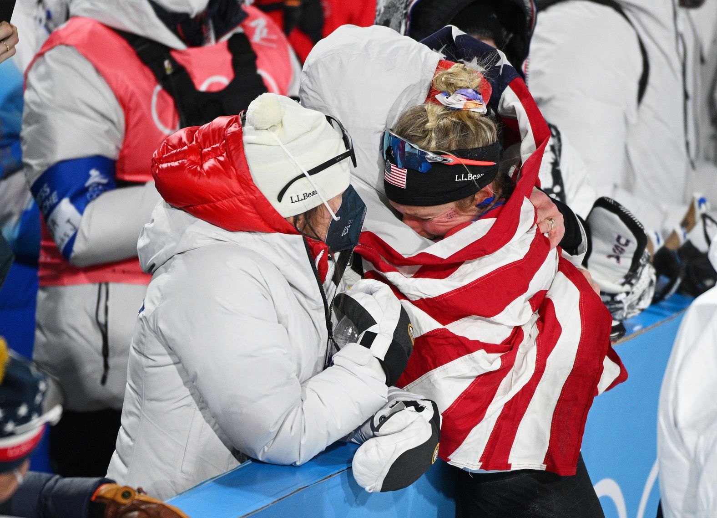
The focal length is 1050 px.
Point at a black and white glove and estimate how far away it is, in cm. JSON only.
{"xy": [618, 259], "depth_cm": 245.0}
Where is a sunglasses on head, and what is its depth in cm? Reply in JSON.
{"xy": [418, 156], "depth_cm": 182.5}
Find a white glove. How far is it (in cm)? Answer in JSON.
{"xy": [378, 324], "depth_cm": 172.8}
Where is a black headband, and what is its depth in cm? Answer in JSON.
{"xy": [442, 178], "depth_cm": 182.8}
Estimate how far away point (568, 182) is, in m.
2.579
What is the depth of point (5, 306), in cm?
270.4
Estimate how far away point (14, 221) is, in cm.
272.8
